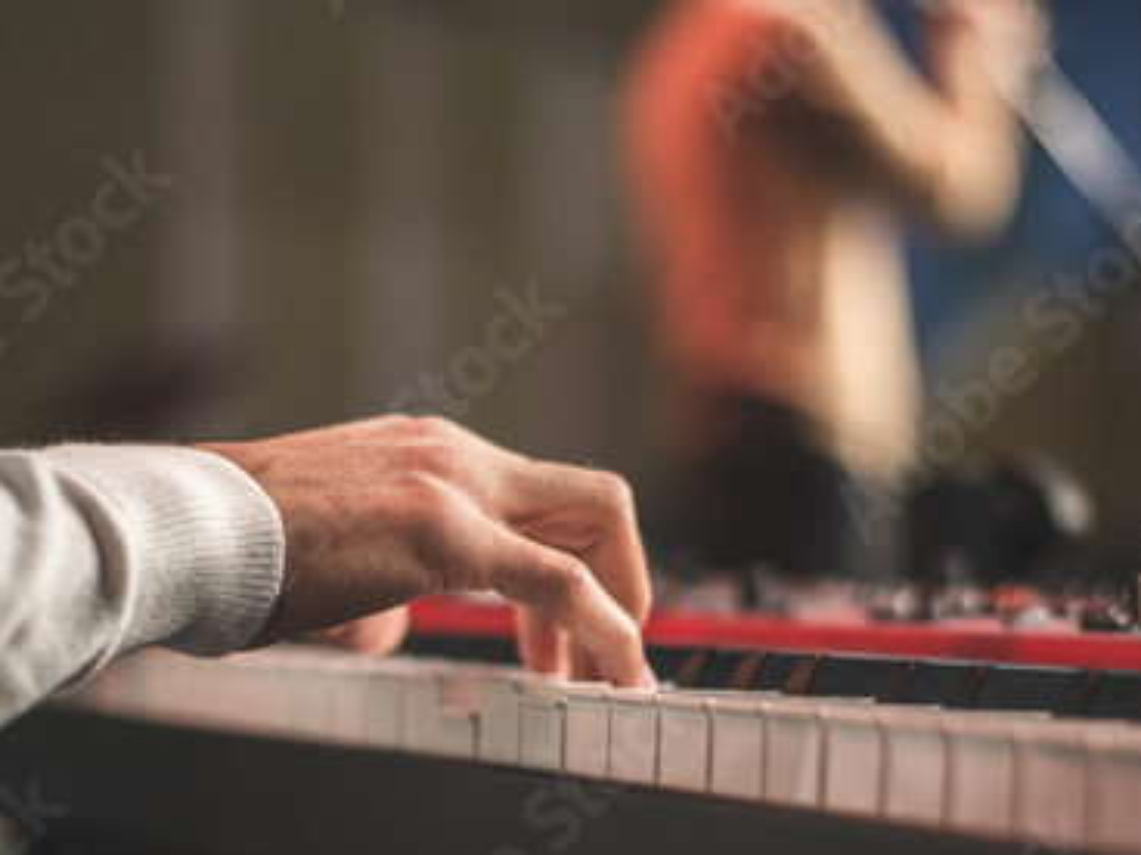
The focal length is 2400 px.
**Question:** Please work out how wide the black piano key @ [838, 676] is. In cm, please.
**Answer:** 1.2 centimeters.

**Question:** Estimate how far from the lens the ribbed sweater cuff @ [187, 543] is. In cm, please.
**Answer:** 72.4 centimeters.

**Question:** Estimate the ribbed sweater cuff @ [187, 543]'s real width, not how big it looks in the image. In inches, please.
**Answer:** 2.7 inches.

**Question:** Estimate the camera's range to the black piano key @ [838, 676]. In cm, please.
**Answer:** 78.2 centimeters.

